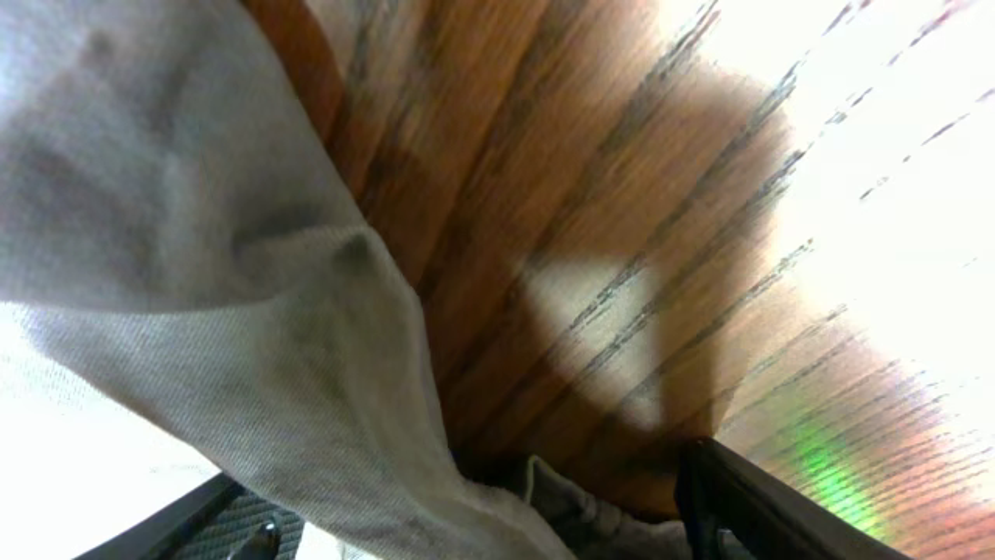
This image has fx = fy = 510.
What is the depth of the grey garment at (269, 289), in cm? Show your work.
Real size ~ 3.6 cm
Edge pixels: (102, 390), (369, 230)
Apparent size = sqrt((369 - 102)**2 + (390 - 230)**2) = 311 px
Distance = focal length * real size / apparent size = 510 * 3.6 / 311 = 5.9 cm
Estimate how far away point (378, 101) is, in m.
0.054
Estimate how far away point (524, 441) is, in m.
0.093
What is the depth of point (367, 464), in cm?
6.9
